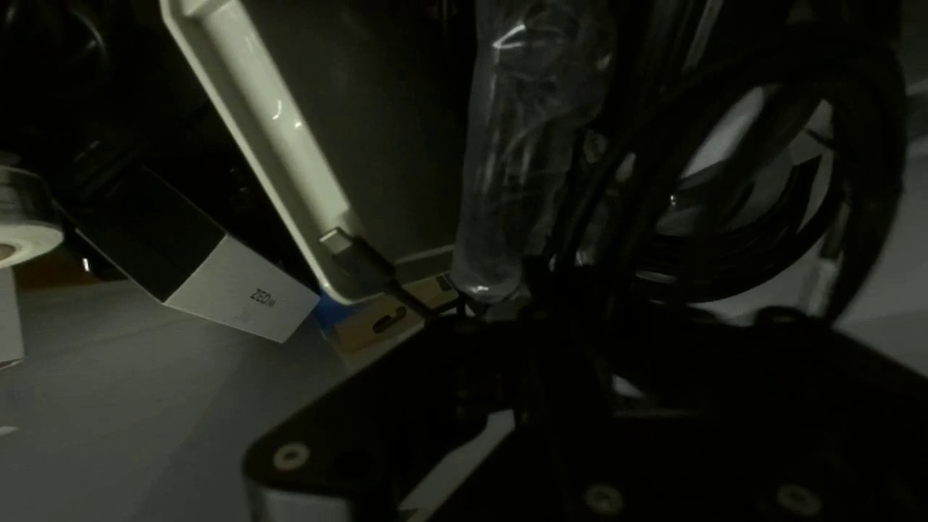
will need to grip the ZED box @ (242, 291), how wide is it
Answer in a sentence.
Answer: Measured across, the ZED box @ (242, 291) comes to 1.8 in.
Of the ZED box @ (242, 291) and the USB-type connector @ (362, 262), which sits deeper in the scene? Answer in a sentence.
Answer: Between the USB-type connector @ (362, 262) and the ZED box @ (242, 291), the one that lies farther from the camera is the ZED box.
